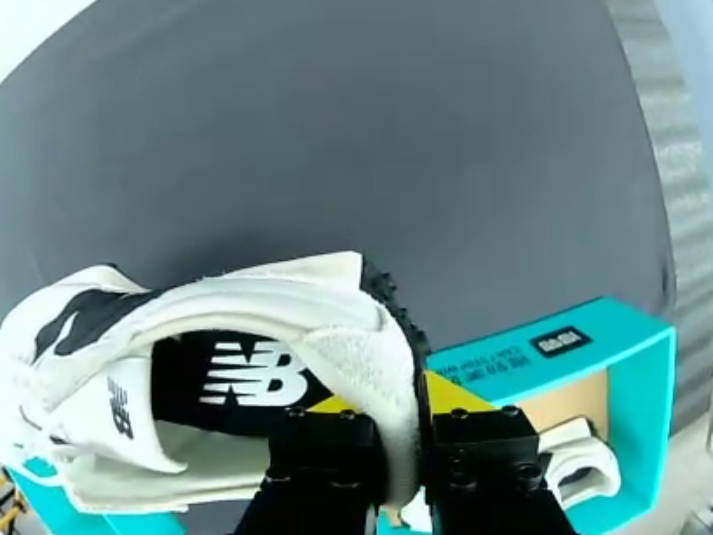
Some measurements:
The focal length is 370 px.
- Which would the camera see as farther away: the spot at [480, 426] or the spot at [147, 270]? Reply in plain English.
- I'd go with the spot at [147, 270].
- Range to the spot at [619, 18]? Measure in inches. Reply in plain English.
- That's 13 inches.
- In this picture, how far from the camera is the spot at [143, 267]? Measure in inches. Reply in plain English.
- About 17 inches.
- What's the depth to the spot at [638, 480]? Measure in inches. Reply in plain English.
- Estimated at 13 inches.
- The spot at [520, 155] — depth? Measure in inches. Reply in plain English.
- Looks like 15 inches.
